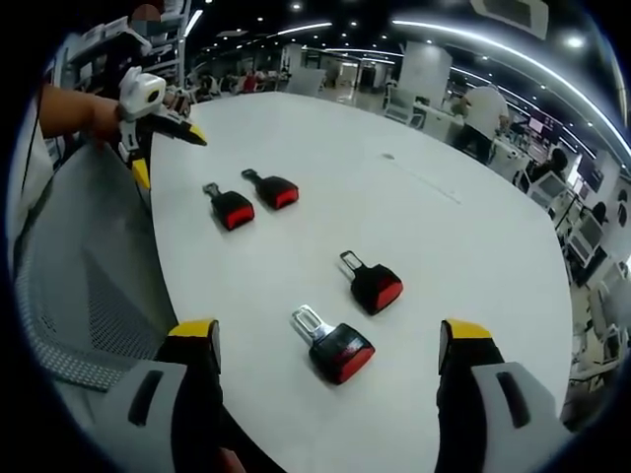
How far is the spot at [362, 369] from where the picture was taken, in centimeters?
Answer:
18.4 cm
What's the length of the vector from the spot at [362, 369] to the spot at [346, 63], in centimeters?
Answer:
624.2 cm
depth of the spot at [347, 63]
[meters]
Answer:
4.134 m
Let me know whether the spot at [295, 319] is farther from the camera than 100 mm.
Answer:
Yes
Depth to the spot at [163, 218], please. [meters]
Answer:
0.311 m
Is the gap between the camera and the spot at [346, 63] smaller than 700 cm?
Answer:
Yes
